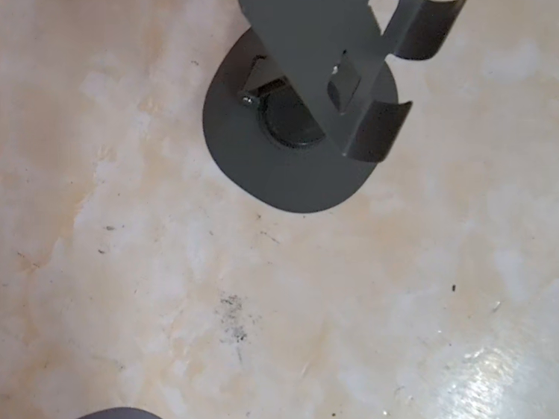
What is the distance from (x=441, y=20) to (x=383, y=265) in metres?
0.099

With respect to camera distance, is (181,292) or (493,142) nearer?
(181,292)

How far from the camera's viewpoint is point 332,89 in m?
0.179

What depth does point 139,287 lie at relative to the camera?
22.6 centimetres

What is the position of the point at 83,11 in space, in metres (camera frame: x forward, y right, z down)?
(0.234, -0.092, -0.089)

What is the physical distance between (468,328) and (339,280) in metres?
0.059

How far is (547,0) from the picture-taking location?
0.285 meters

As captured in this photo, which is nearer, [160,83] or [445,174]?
[160,83]

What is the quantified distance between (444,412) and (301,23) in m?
0.178

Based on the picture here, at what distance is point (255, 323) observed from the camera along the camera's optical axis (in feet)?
0.777

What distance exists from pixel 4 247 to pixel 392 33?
17.6 cm

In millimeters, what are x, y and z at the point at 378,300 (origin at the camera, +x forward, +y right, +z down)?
(251, 41, 40)

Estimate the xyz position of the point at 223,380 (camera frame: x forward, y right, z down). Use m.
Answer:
(0.230, -0.025, 0.074)

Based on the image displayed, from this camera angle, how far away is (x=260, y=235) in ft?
0.794

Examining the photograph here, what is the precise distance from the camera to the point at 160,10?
243 mm

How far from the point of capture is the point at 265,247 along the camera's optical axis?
9.53 inches

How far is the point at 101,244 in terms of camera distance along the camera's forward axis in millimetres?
224

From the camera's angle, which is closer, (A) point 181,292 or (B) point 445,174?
(A) point 181,292

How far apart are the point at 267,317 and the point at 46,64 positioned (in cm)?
15.4

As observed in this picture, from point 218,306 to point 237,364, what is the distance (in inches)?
1.05

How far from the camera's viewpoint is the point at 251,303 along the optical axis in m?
0.237
